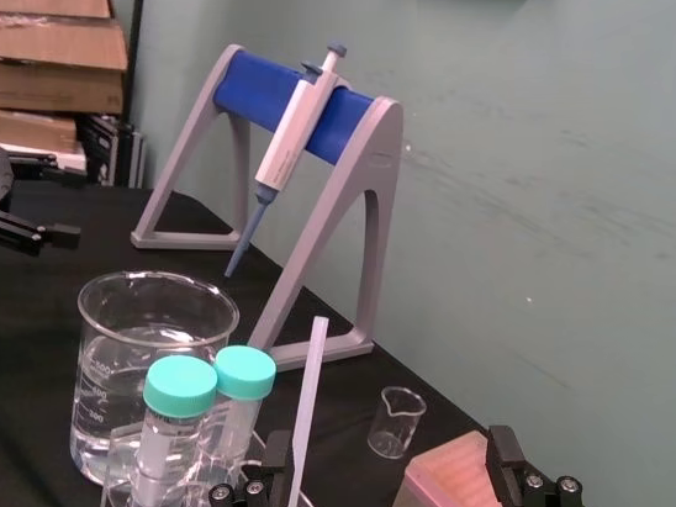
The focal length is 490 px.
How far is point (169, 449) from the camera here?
24.2cm

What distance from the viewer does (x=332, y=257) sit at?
104.4 cm

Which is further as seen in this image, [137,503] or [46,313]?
[46,313]

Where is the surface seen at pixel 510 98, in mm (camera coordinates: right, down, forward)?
(262, -236, 735)

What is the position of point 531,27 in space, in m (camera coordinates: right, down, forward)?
(0.283, -0.330, 0.708)

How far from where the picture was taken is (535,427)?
71.3 centimetres

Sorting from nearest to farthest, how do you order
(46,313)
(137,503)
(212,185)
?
1. (137,503)
2. (46,313)
3. (212,185)

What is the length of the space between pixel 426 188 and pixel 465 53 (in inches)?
8.89

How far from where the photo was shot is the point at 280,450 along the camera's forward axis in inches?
6.26

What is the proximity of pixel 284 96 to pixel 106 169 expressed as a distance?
1.431 metres

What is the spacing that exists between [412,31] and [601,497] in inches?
31.74

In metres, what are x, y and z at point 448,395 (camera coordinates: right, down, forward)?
(0.194, 0.250, 0.834)

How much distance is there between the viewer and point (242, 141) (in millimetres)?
674

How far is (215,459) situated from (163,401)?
0.062 meters

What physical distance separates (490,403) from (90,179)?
5.464 ft

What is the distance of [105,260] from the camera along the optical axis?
0.594m

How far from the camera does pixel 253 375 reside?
260 mm

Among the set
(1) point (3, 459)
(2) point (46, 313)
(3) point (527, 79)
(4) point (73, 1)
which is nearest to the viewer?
(1) point (3, 459)

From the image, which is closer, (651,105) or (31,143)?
(651,105)

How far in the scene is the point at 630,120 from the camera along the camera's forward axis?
0.609 meters

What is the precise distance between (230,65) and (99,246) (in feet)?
0.908

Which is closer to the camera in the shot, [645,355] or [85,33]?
[645,355]

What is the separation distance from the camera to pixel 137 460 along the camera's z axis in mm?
252
